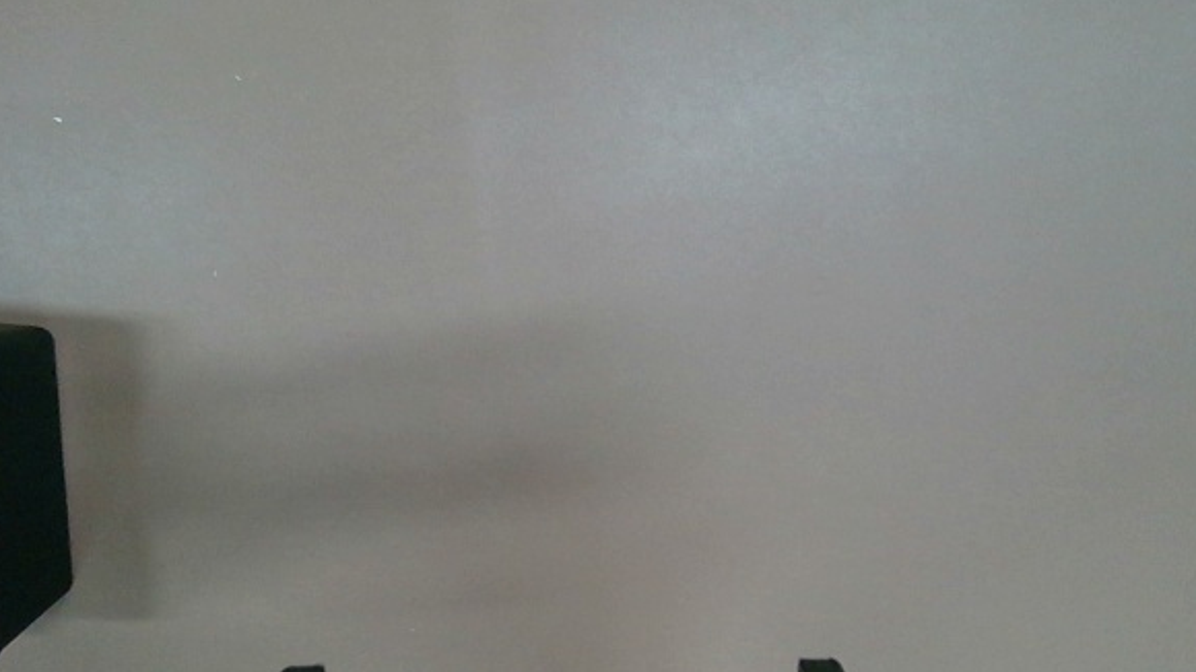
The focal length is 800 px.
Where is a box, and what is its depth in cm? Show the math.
Pixel: (7, 487)
Edge pixels: (12, 326), (12, 640)
Size in the image = 640 − 326 = 314 px
Real size ≈ 22.8 cm
Distance from the camera = focal length × real size ÷ size in the image = 800 × 22.8 ÷ 314 = 58.1 cm
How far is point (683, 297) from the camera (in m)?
0.601
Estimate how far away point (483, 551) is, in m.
0.647
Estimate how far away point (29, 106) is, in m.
0.576
